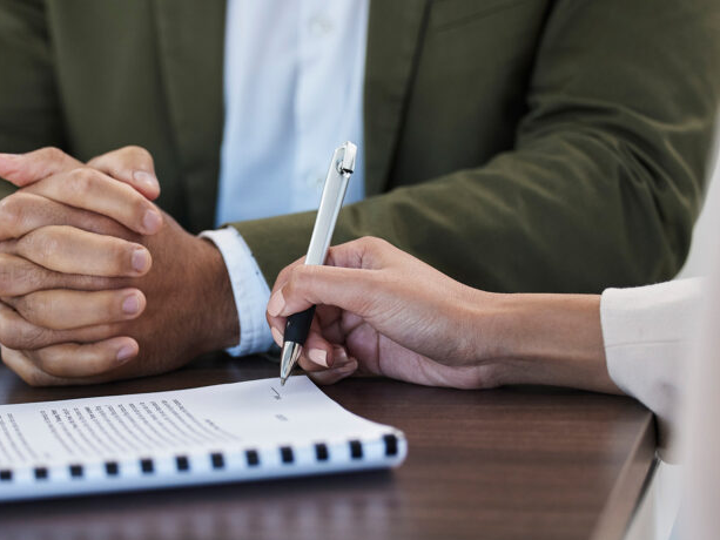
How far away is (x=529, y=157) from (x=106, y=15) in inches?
21.5

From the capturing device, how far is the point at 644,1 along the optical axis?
3.84ft

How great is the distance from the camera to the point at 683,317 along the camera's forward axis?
0.76 meters

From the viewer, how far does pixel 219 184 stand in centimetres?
134

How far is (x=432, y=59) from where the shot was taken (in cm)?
124

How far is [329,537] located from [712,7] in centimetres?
88

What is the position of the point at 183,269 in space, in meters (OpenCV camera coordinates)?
(-0.14, 0.00, 0.89)

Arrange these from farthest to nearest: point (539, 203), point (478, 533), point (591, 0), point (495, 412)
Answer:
point (591, 0), point (539, 203), point (495, 412), point (478, 533)

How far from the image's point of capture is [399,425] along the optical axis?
0.68 metres

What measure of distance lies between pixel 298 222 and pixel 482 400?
0.25 meters

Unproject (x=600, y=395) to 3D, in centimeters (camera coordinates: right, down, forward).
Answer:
(16, 8, 77)

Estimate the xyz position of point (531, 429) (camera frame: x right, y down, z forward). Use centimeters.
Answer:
(10, 9, 68)

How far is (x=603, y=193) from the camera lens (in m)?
1.05

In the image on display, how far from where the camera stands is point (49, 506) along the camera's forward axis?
1.71ft

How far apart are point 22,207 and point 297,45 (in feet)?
1.79

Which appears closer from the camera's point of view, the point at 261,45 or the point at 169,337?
the point at 169,337

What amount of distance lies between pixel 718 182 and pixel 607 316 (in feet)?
1.80

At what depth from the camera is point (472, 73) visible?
124 cm

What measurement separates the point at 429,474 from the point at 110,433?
172 mm

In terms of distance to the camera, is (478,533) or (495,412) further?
(495,412)

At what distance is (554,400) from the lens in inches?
29.5

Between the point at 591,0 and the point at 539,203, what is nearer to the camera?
the point at 539,203

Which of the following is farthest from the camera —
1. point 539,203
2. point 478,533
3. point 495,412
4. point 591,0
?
point 591,0
